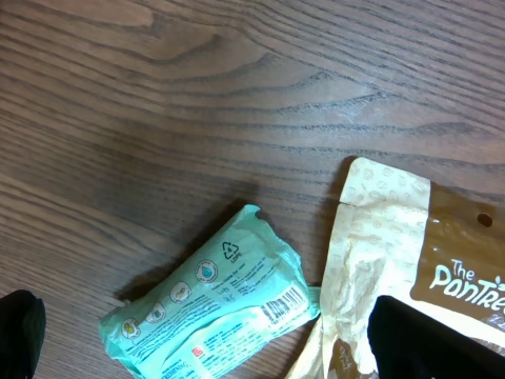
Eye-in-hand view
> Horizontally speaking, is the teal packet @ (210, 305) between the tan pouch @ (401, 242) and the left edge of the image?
Yes
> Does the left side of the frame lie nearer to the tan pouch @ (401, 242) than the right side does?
No
